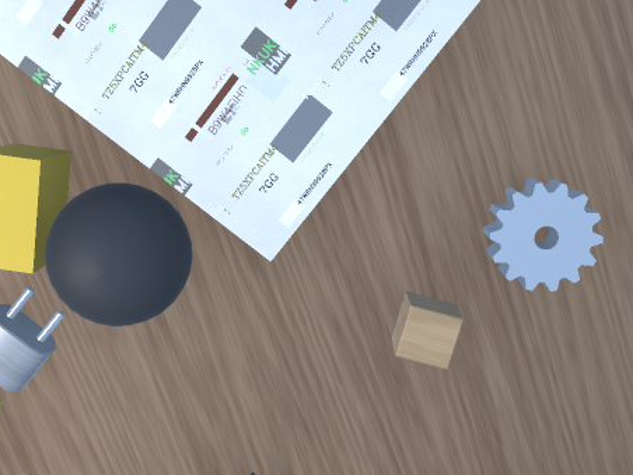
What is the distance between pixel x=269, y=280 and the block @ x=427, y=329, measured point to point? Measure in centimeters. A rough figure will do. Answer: It's about 8 cm.
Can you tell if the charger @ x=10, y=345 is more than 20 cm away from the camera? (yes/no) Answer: yes
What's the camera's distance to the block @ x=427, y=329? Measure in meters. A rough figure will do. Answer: The camera is 0.38 m from the block @ x=427, y=329.
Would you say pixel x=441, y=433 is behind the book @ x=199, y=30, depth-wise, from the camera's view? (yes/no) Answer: yes
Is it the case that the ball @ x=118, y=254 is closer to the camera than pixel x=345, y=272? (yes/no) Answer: yes
